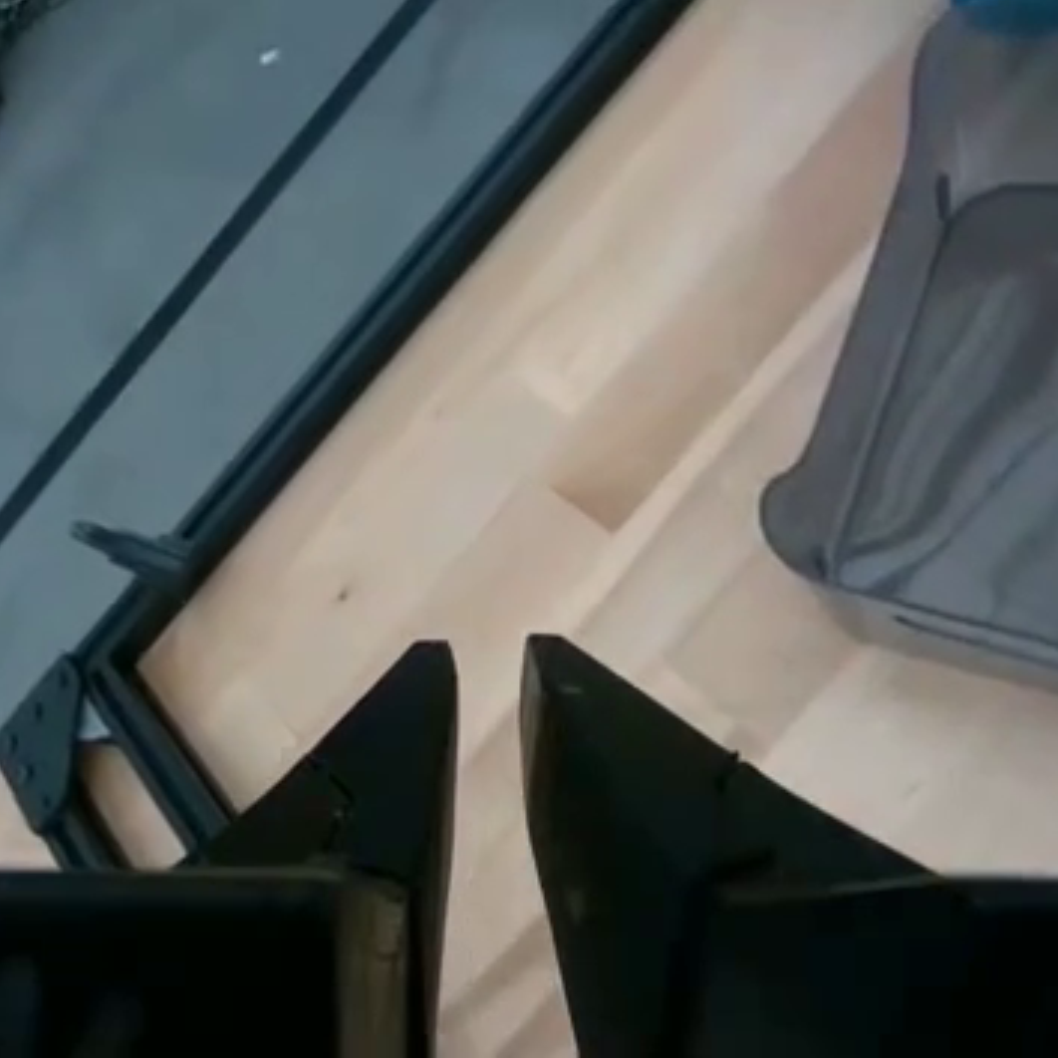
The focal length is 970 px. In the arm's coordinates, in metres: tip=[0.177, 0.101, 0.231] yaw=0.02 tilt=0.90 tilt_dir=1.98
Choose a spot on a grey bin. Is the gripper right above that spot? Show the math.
Grey bin: pixel (1050, 518)
Spot straight below the gripper: (752, 896)
Error right in the picture ≈ 0.110 m
Error up in the picture ≈ 0.109 m
Picture right, in the arm's axes = (cos(yaw), sin(yaw)) = (cos(0.02), sin(0.02)) = (1.000, 0.020)
Picture up, in the arm's axes = (-sin(yaw), cos(yaw)) = (-0.020, 1.000)
Move = error right · picture right + error up · picture up = 0.110 · (1.000, 0.020) + 0.109 · (-0.020, 1.000) = (0.108, 0.111) m
Goal = tip + move = (0.177, 0.101) + (0.108, 0.111) = (0.285, 0.212) m
Distance to move = √(0.108² + 0.111²) = 0.155 m
Lined up (within 0.02 m)? 0.155 ≥ 0.02, so no
